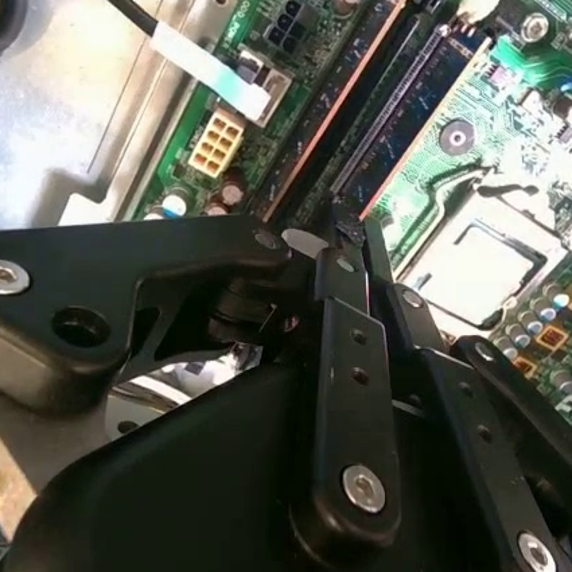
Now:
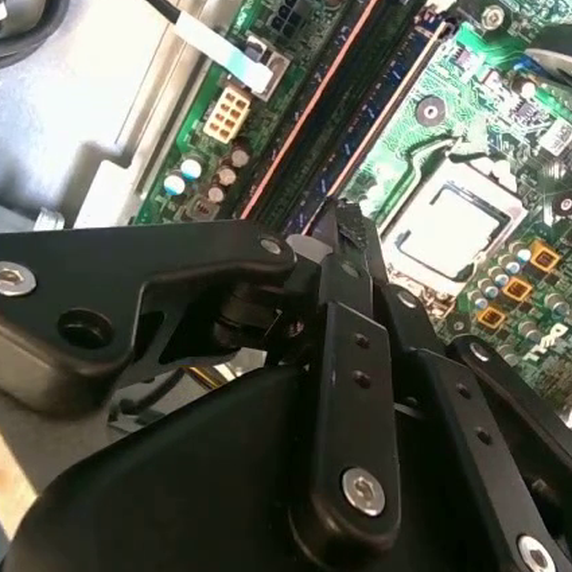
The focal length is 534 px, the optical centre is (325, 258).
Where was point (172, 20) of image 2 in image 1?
[149, 33]
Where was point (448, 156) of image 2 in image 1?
[477, 190]
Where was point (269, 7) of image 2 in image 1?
[267, 15]
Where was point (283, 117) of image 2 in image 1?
[283, 145]
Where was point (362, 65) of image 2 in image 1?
[378, 84]
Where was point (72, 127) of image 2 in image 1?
[36, 153]
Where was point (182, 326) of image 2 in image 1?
on the gripper
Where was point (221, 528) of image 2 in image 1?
on the gripper
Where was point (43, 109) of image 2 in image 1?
[2, 134]
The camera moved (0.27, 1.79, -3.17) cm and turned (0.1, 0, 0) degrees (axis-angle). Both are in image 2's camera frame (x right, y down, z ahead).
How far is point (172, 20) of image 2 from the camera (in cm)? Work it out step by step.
Same point in image 1: (149, 33)
Lens distortion: small
Without the rotation = (149, 33) rotated by (-0.1, 0, 0) degrees = (149, 34)
Parallax in x = 149 - 172 = -23 px
Pixels from centre = 149 - 325 = -176 px
Depth = (focal length * move right - pixels from centre * move ahead) / parallax = (534 * 0.27 - (-176) * (-3.17)) / (-23) = (144.18 - 557.92) / (-23) = -413.74 / (-23) = 18.0 cm
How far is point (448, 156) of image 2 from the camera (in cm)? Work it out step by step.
Same point in image 1: (477, 190)
Lens distortion: small
Without the rotation = (477, 190) rotated by (-0.1, 0, 0) degrees = (477, 191)
Parallax in y = 191 - 156 = 35 px
Pixels from centre = 191 - 258 = -67 px
Depth = (focal length * move down - pixels from centre * move ahead) / parallax = (534 * 1.79 - (-67) * (-3.17)) / 35 = (955.86 - 212.39) / 35 = 743.47 / 35 = 21.2 cm
